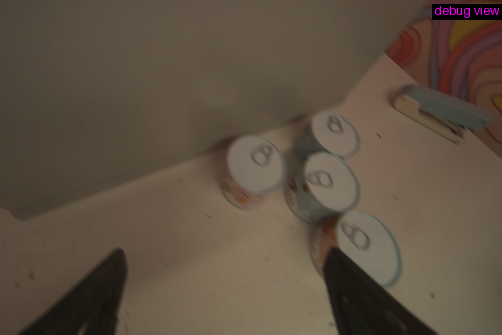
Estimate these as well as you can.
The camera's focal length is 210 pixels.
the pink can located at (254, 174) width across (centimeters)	7.2
